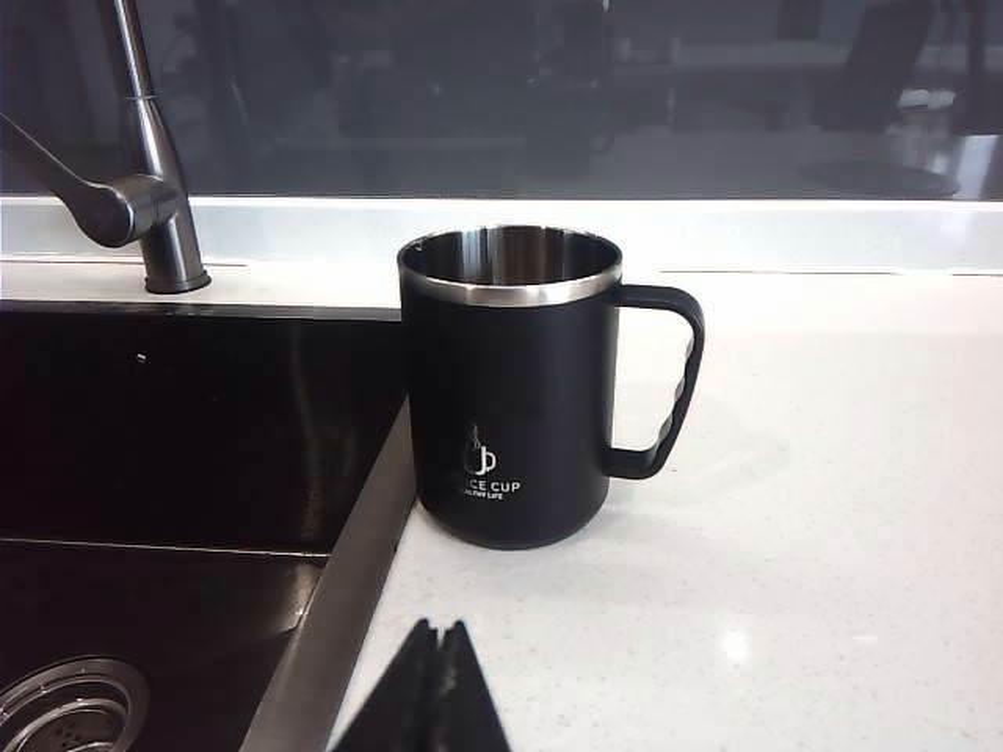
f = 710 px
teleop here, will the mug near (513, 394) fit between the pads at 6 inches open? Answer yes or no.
Yes.
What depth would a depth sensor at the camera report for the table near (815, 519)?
11.6 inches.
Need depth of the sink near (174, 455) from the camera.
21.3 inches.
